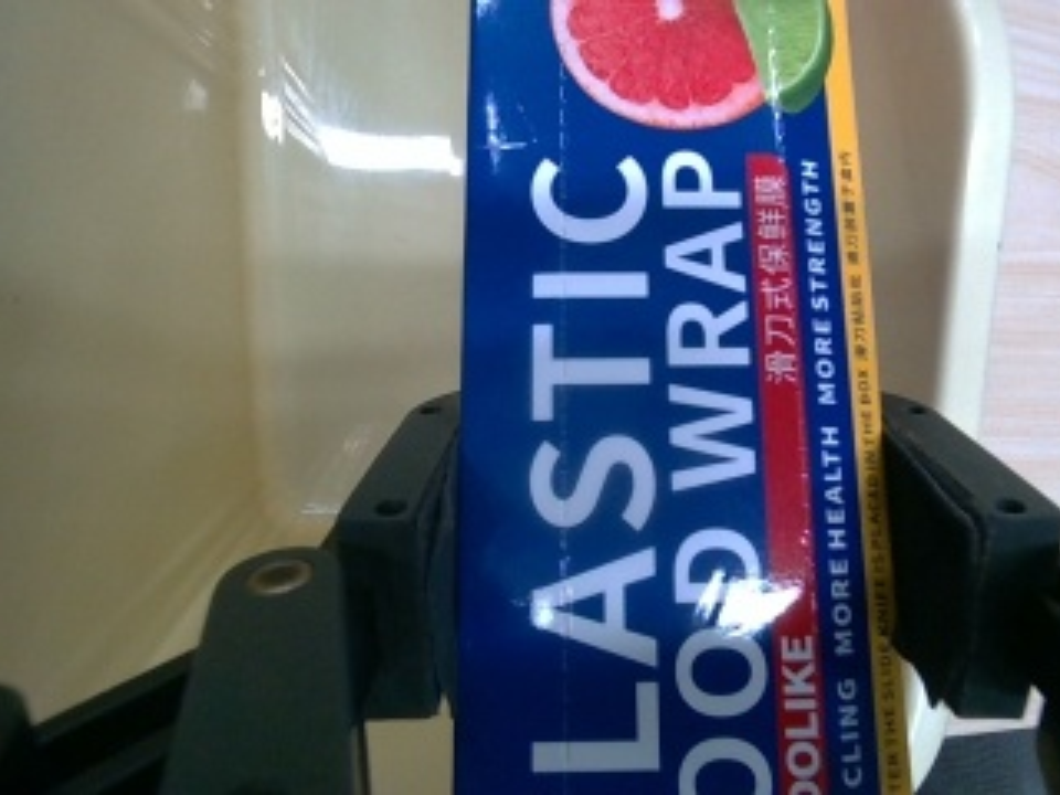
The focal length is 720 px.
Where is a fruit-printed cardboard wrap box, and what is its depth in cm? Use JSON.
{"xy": [684, 667], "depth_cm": 8.1}
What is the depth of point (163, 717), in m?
0.065
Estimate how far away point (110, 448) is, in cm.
14.3
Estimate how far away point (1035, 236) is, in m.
0.303
